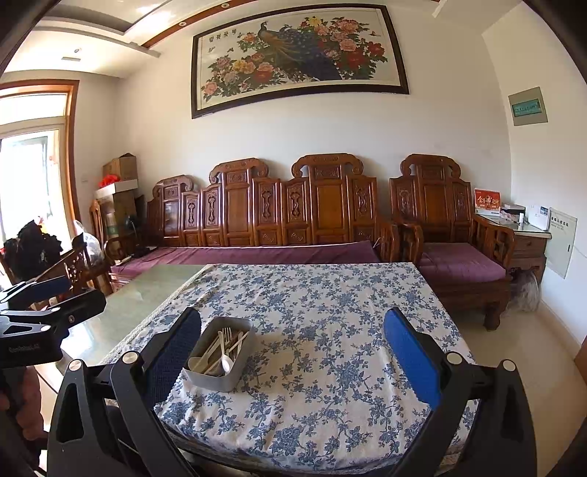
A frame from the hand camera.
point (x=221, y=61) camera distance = 140 cm
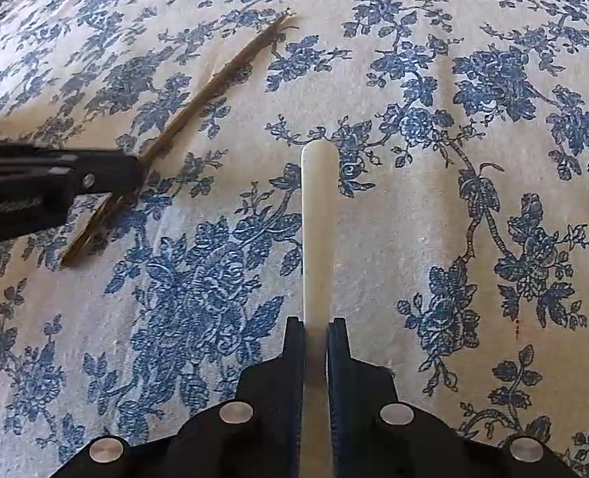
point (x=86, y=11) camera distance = 34 cm
